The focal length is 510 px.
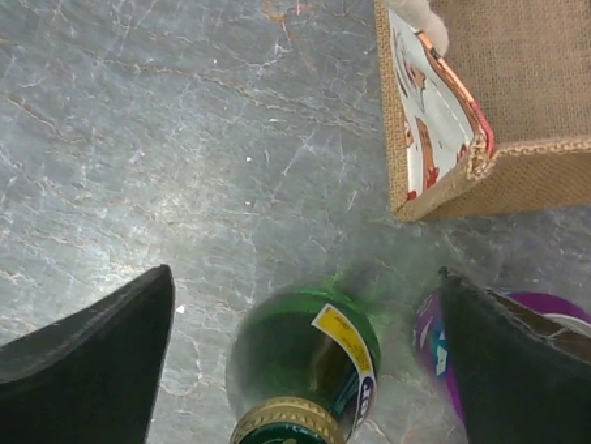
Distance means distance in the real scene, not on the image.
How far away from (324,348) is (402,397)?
137mm

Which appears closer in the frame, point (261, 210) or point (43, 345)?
point (43, 345)

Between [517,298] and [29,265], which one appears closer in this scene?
[517,298]

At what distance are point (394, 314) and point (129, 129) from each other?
0.191 meters

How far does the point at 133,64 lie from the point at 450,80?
22.5cm

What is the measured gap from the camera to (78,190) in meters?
0.308

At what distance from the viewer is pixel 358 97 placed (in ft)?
0.987

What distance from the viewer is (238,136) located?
30.4 centimetres

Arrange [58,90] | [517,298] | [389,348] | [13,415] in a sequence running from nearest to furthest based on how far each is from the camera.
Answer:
1. [13,415]
2. [517,298]
3. [389,348]
4. [58,90]

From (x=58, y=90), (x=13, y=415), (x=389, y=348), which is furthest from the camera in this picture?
(x=58, y=90)

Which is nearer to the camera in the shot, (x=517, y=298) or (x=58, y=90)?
(x=517, y=298)

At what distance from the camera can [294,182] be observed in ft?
0.985

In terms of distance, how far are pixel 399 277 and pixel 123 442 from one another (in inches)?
8.16

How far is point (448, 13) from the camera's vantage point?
0.298m

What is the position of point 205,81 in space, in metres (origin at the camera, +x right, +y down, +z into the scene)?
(-0.054, -0.084, 0.307)

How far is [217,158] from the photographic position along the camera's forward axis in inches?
11.96

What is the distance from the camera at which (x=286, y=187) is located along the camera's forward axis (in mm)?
300

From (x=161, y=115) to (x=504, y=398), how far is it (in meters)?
0.260

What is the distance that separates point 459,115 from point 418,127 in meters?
0.093

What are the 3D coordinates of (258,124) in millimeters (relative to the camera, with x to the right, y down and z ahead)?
(-22, -58, 303)

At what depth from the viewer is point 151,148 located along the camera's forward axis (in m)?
0.306

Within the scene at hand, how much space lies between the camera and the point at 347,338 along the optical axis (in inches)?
7.29

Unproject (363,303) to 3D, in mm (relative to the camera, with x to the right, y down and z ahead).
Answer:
(39, 47, 294)
